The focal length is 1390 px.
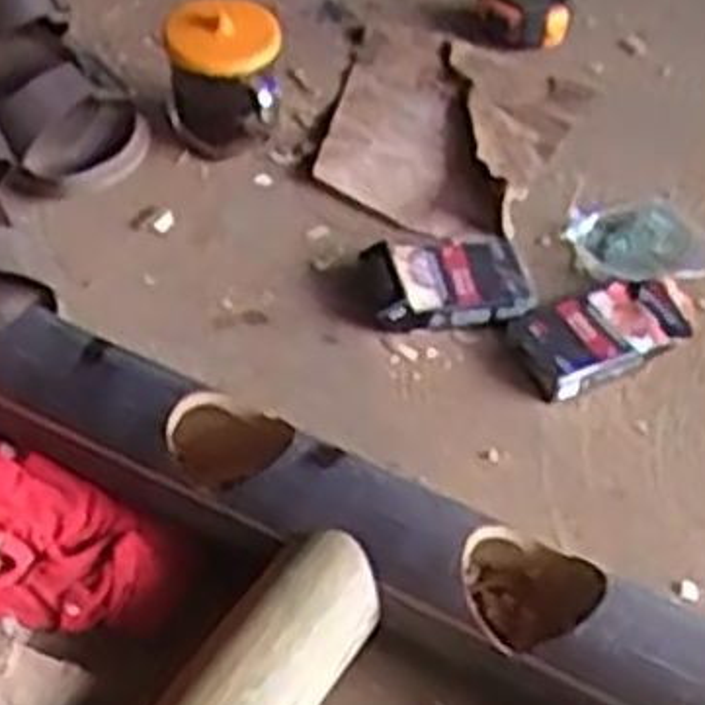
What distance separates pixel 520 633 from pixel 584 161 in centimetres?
41.5

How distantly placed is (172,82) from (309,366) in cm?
24.6

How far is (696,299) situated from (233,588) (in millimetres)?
376

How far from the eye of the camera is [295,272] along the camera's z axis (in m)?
0.908

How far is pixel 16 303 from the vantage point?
33.40 inches

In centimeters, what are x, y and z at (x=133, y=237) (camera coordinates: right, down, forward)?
(-14.3, -7.5, 91.7)

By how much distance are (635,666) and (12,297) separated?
436 mm

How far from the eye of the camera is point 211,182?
959 mm

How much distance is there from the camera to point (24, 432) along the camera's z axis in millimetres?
754

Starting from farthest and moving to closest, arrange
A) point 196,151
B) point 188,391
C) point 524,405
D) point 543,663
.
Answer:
point 196,151 > point 524,405 > point 188,391 > point 543,663

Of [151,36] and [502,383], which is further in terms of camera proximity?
[151,36]

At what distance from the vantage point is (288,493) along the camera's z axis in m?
0.708

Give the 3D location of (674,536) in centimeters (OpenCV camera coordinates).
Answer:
(18.6, 10.6, 79.4)

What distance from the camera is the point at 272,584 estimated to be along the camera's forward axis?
0.680 metres

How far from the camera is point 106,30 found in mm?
1056

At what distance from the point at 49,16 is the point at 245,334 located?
29.8 centimetres

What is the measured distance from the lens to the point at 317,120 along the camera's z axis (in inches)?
38.88

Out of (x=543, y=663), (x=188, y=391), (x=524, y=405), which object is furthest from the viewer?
(x=524, y=405)

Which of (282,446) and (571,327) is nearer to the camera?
(282,446)

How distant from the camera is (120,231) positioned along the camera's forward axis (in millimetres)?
918

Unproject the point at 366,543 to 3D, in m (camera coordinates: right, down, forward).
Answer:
(0.007, 0.096, 0.690)

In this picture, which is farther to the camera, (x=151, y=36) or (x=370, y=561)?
(x=151, y=36)

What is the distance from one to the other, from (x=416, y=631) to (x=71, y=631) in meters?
0.179
